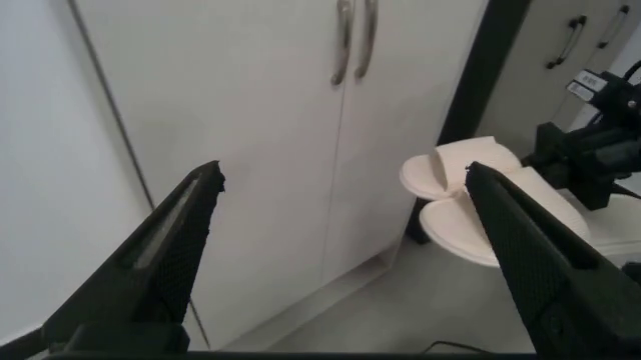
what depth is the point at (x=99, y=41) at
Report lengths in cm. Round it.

16 cm

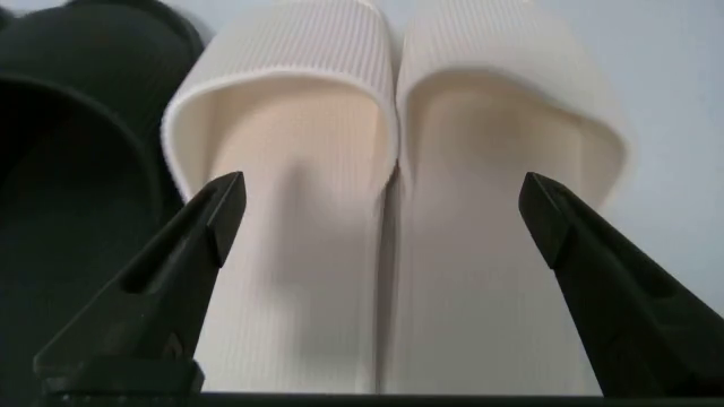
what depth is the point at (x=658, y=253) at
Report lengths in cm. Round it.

19 cm

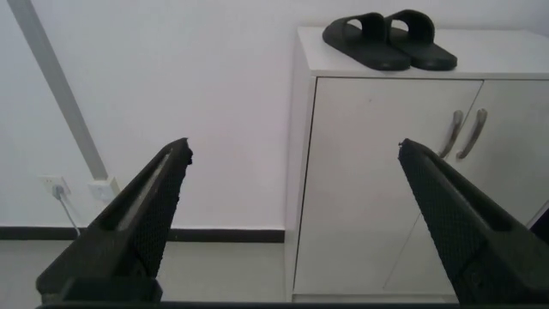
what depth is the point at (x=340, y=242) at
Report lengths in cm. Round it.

51 cm

